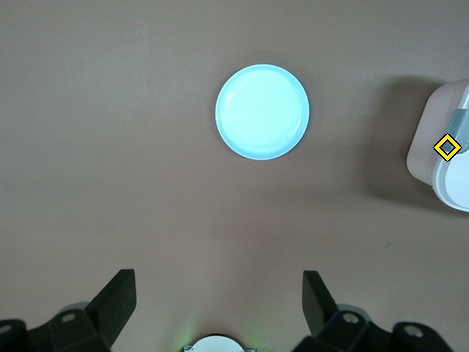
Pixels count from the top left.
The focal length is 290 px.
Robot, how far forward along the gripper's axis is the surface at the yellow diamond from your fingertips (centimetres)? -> around 28.3 cm
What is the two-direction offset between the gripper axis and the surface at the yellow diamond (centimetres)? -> right by 33.8 cm, up by 8.7 cm
